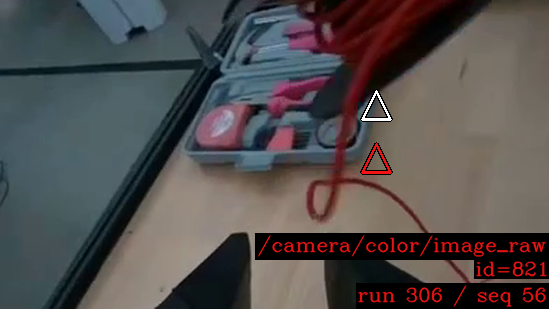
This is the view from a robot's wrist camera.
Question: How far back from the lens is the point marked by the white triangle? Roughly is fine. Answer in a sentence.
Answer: The distance from the camera to the point marked by the white triangle is 48 centimeters.

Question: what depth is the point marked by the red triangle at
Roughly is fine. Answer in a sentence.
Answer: Seen from the camera, the point marked by the red triangle lies at a depth of 43 centimeters.

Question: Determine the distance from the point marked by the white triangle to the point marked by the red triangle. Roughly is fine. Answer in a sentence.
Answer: A straight line from the point marked by the white triangle to the point marked by the red triangle would be 7 centimeters long.

